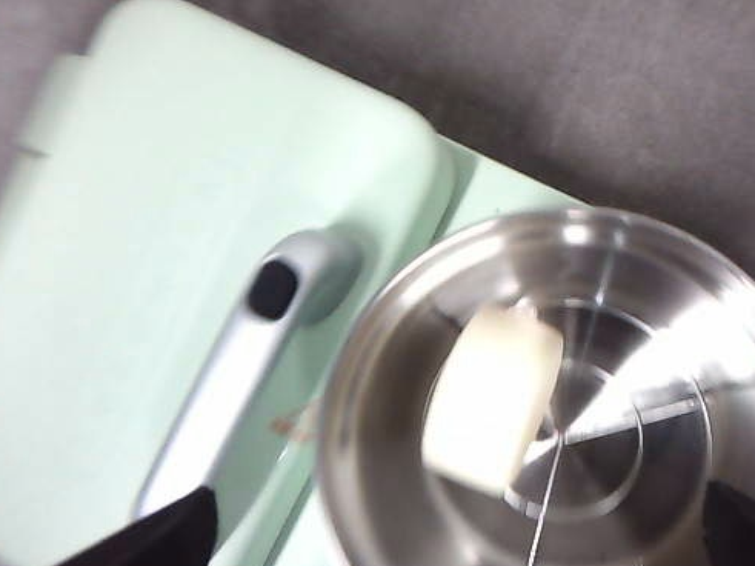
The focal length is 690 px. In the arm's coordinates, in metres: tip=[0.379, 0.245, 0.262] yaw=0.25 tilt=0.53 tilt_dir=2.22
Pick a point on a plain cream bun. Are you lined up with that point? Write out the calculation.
Plain cream bun: at (485, 396)
Spot straight below the gripper: (543, 460)
Offset right in the picture ≈ -0.014 m
Offset up in the picture ≈ 0.023 m
Picture right, in the arm's axes = (cos(yaw), sin(yaw)) = (cos(0.25), sin(0.25)) = (0.969, 0.247)
Picture up, in the arm's axes = (-sin(yaw), cos(yaw)) = (-0.247, 0.969)
Move = offset right * picture right + offset up * picture up = -0.014 * (0.969, 0.247) + 0.023 * (-0.247, 0.969) = (-0.019, 0.019) m
New position = tip + move = (0.379, 0.245) + (-0.019, 0.019) = (0.360, 0.264) m
Length of the move = sqrt((-0.019)^2 + 0.019^2) = 0.027 m
Lined up (within 0.02 m)? 0.027 >= 0.02, so no
